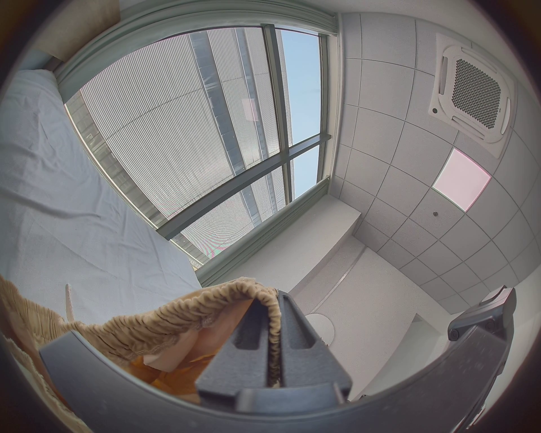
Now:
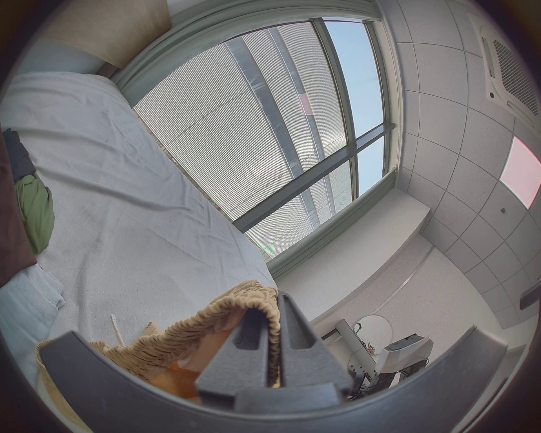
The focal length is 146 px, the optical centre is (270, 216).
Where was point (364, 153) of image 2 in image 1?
[297, 161]
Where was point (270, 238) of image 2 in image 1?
[199, 244]
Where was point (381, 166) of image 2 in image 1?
[316, 173]
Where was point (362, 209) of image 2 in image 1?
[295, 214]
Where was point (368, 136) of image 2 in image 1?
[302, 144]
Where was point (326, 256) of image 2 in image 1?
[260, 260]
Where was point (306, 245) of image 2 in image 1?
[238, 250]
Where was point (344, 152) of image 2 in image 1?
[276, 159]
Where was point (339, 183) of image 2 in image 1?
[271, 188]
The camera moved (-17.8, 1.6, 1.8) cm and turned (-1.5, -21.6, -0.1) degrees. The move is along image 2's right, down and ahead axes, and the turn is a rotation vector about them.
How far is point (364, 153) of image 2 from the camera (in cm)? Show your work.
In image 1: (297, 161)
Lens distortion: too large to triangulate
Depth by eye ≈ 170.8 cm
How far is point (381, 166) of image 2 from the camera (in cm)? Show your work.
In image 1: (316, 173)
Lens distortion: too large to triangulate
Depth by eye ≈ 204.3 cm
